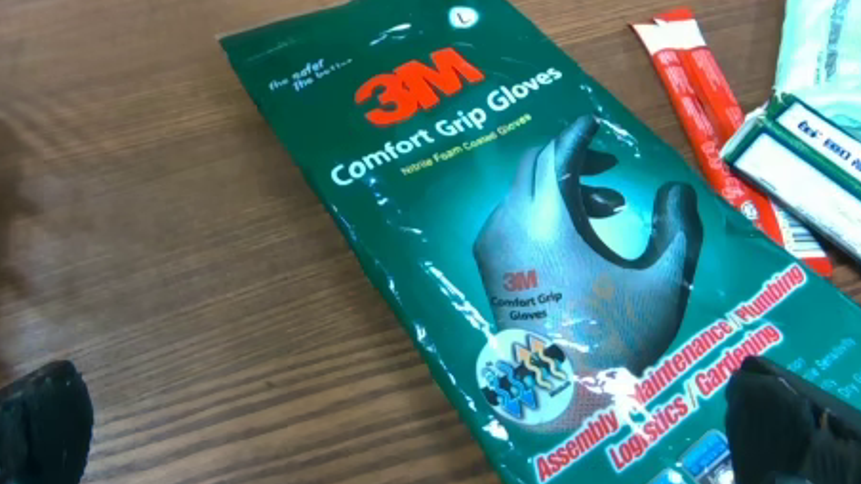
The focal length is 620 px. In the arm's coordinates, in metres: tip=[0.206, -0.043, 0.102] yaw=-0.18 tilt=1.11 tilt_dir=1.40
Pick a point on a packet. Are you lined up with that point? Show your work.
Packet: at (585, 288)
Going straight down, the gripper lands: below the image
Offset right in the image ~ 0.058 m
Offset up in the image ~ 0.070 m
Image right, in the arm's axes = (cos(yaw), sin(yaw)) = (cos(-0.18), sin(-0.18)) = (0.984, -0.179)
Image up, in the arm's axes = (-sin(yaw), cos(yaw)) = (0.179, 0.984)
Move = offset right * image right + offset up * image up = 0.058 * (0.984, -0.179) + 0.070 * (0.179, 0.984) = (0.070, 0.058) m
Target = tip + move = (0.206, -0.043) + (0.070, 0.058) = (0.276, 0.015) m
Distance to move = sqrt(0.070**2 + 0.058**2) = 0.091 m
Lined up (within 0.02 m)? 0.091 >= 0.02, so no
